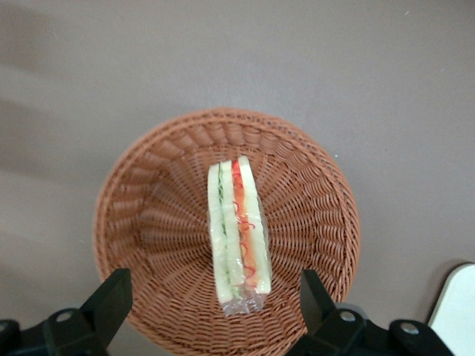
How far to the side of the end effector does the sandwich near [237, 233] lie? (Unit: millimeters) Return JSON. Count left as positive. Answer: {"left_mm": -11}
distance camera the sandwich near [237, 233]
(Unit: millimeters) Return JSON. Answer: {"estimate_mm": 263}
